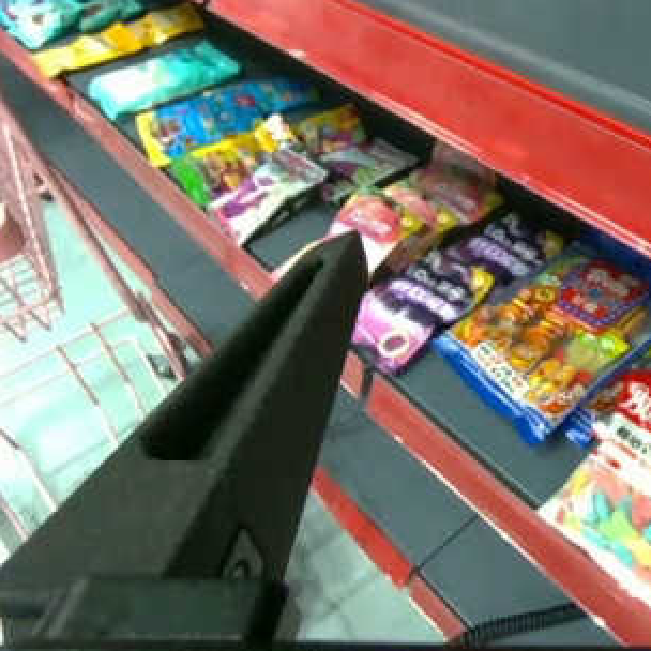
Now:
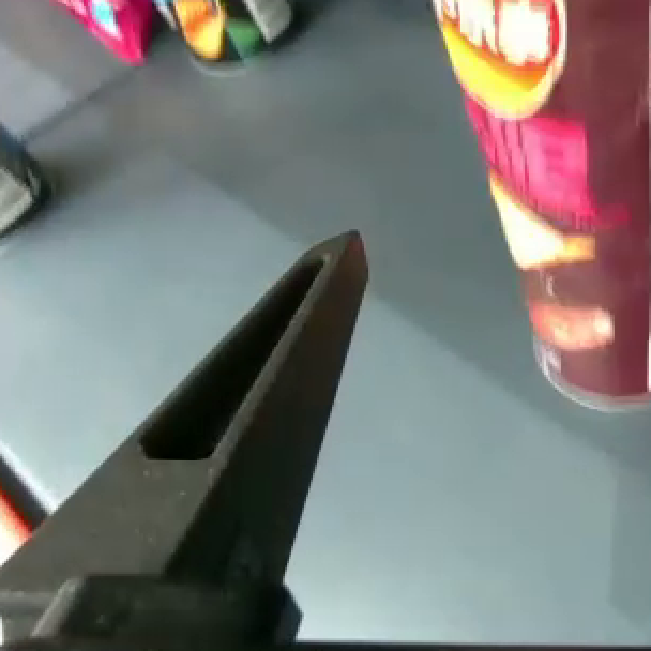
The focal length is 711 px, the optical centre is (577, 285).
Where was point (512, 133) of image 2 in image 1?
out of view
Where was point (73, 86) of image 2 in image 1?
out of view
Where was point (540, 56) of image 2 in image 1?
out of view
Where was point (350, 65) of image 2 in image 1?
out of view
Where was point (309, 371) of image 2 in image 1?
on the gripper
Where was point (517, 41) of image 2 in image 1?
out of view
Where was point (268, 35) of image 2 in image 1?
out of view
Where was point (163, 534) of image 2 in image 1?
on the gripper
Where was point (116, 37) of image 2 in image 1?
out of view
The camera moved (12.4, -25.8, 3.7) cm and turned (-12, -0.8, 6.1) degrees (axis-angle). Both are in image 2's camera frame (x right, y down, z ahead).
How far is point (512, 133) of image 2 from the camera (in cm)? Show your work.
Match in image 1: out of view, so can't triangulate
Estimated depth ≈ 15.2 cm
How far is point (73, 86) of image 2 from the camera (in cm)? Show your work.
Match in image 1: out of view, so can't triangulate
Estimated depth ≈ 39.3 cm
